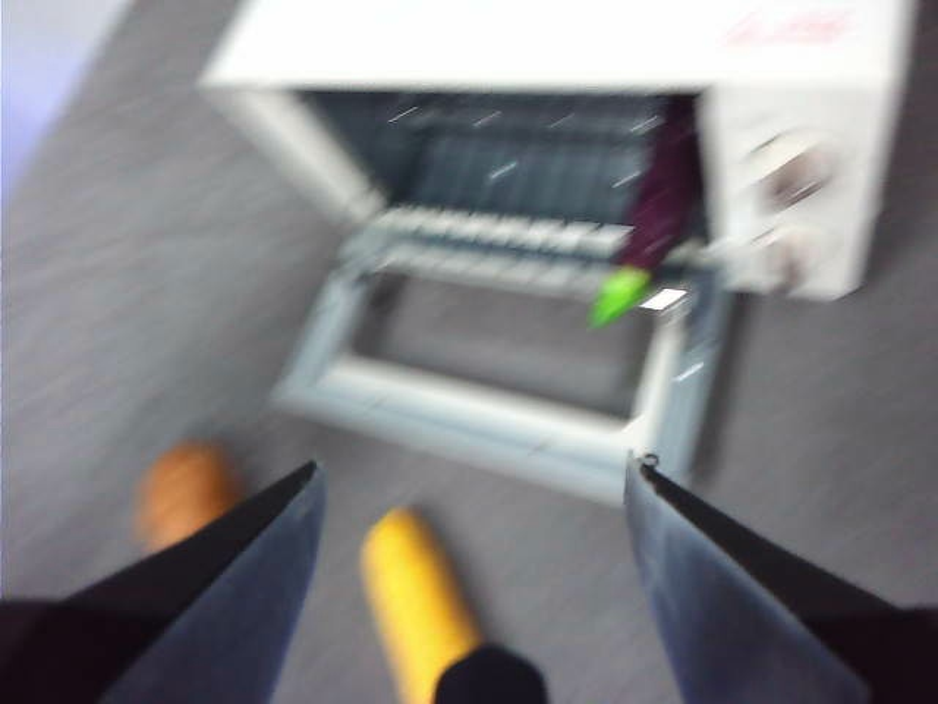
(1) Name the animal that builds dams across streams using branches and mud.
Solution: The beaver builds dams from branches and mud.
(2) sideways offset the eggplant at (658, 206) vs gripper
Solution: 0.099 metres to the right
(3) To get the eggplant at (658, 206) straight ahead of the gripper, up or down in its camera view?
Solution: Up
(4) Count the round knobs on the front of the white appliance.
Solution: There are two knobs.
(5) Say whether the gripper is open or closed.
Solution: It is open.
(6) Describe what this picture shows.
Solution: A blurry view from above a gripper shows a white toaster oven with its door open and a purple eggplant with a green tip sticking out, with a yellow object and an orange-brown object nearby on a grey surface.
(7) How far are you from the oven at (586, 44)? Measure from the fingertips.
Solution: 0.243 metres
